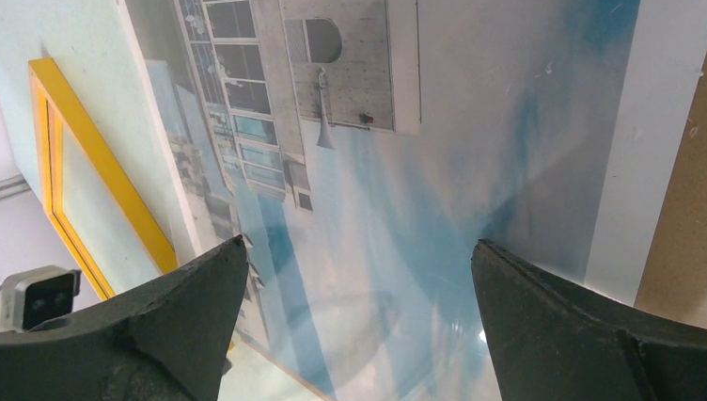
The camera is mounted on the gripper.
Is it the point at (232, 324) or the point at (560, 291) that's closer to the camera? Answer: The point at (560, 291).
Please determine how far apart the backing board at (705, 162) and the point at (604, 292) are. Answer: 1.9 in.
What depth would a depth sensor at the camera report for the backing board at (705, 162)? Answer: 3.8 in.
